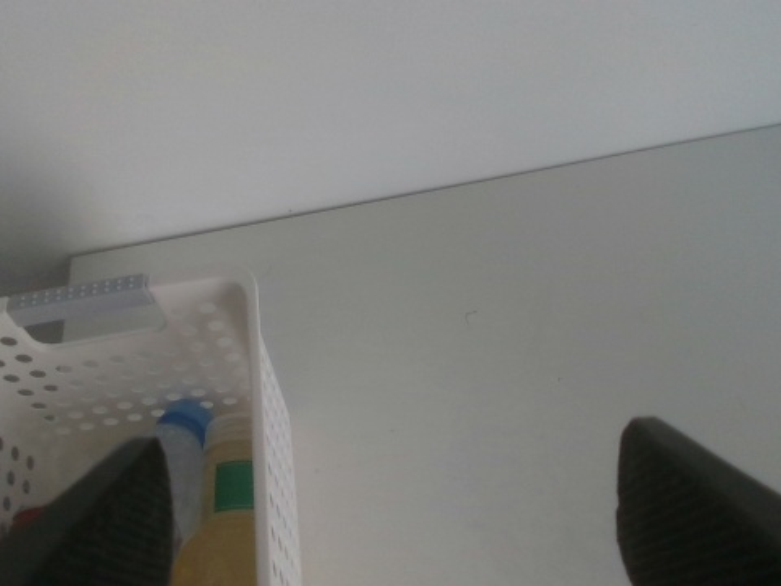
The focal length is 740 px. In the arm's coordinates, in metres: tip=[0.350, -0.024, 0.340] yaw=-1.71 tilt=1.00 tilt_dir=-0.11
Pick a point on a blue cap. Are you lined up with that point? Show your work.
Blue cap: pixel (186, 422)
Spot straight below the gripper: below the image
Offset right in the image ≈ -0.146 m
Offset up in the image ≈ 0.167 m
Image right, in the arm's axes = (cos(yaw), sin(yaw)) = (cos(-1.71), sin(-1.71)) = (-0.139, -0.990)
Image up, in the arm's axes = (-sin(yaw), cos(yaw)) = (0.990, -0.139)
Move = offset right × image right + offset up × image up = -0.146 × (-0.139, -0.990) + 0.167 × (0.990, -0.139) = (0.186, 0.121) m
Target = tip + move = (0.350, -0.024) + (0.186, 0.121) = (0.536, 0.097) m
Length of the move = √(0.186² + 0.121²) = 0.222 m
Lined up (within 0.02 m)? 0.222 ≥ 0.02, so no
